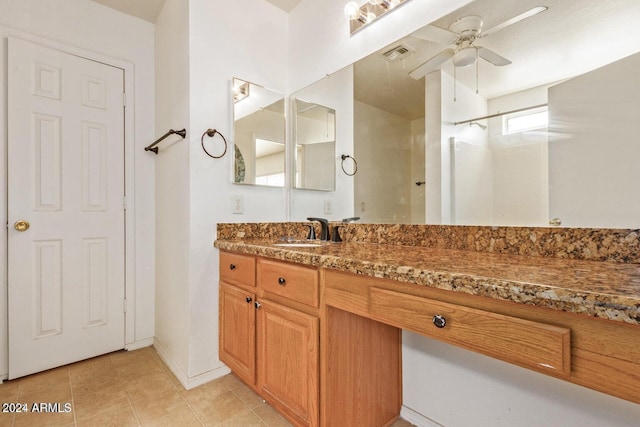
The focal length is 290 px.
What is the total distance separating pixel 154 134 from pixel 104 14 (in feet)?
2.90

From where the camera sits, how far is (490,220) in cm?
118

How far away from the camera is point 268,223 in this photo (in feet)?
6.77

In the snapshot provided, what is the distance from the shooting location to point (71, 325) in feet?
6.59

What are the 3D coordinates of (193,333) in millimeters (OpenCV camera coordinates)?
(-753, 715, 1749)

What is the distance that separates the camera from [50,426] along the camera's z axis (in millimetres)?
1411

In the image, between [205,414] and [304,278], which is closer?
[304,278]

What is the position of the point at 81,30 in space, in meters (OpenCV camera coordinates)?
(-1.67, -1.28, 2.06)

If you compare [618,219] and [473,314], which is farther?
[618,219]

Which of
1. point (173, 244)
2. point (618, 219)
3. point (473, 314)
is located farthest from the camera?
point (173, 244)

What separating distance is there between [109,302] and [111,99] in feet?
4.93

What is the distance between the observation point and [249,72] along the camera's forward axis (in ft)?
6.65

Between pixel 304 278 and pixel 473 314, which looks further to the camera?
pixel 304 278

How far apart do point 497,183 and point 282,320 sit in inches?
41.5

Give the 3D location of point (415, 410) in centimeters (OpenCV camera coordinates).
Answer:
(46, 94, 140)

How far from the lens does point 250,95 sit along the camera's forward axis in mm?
2012

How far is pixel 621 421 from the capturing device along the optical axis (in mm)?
886

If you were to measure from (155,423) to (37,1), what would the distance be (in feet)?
8.71

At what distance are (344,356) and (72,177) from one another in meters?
2.15

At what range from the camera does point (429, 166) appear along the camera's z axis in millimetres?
1413

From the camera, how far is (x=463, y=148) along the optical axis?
4.17 feet

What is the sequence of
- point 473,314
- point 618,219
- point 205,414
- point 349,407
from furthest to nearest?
point 205,414 → point 349,407 → point 618,219 → point 473,314

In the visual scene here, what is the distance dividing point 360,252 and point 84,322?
6.88ft
